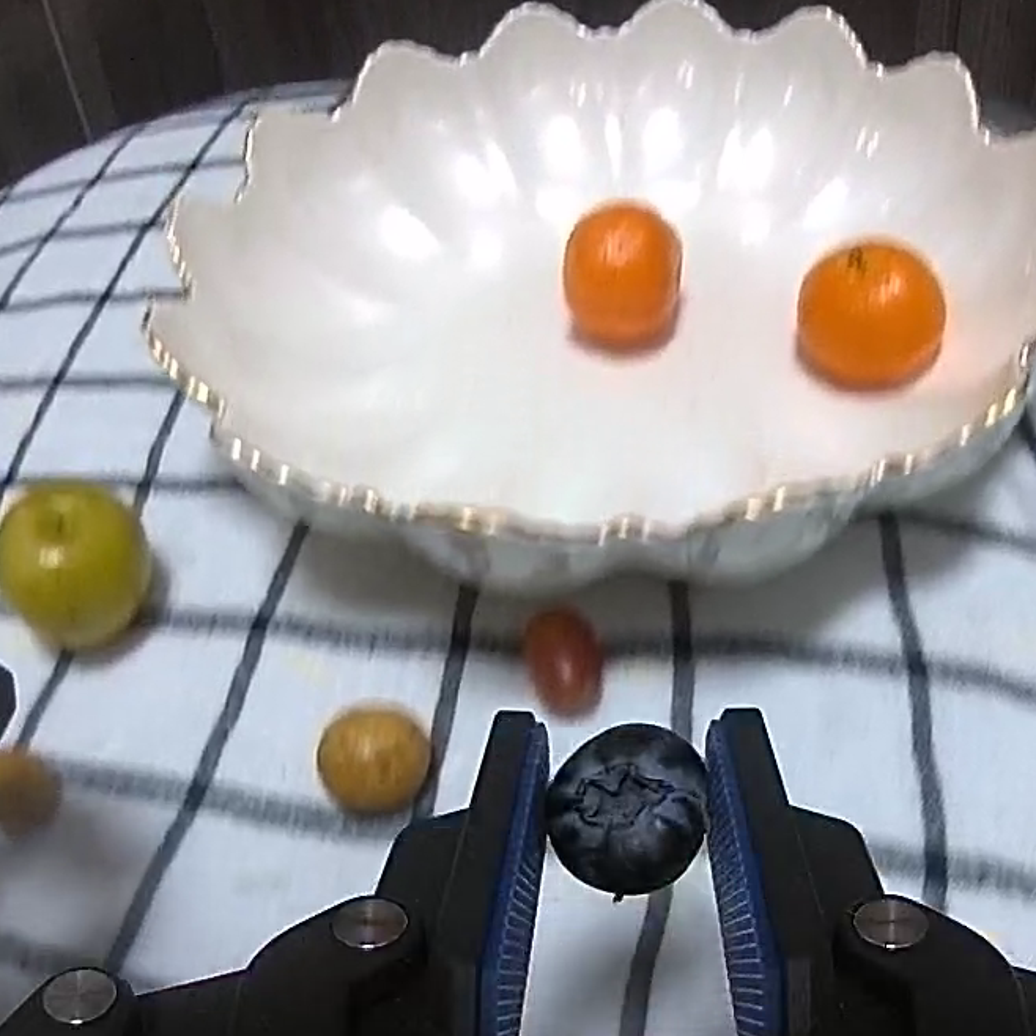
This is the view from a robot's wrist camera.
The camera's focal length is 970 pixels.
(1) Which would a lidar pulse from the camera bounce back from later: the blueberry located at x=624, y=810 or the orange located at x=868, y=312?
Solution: the orange
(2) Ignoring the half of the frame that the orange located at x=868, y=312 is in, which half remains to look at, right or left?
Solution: left
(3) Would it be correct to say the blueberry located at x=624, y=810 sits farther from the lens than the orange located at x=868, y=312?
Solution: no
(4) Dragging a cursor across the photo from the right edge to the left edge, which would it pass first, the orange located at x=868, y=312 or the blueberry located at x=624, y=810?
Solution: the orange
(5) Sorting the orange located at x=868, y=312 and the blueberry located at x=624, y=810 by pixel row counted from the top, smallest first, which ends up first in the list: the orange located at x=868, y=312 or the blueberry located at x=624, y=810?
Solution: the orange
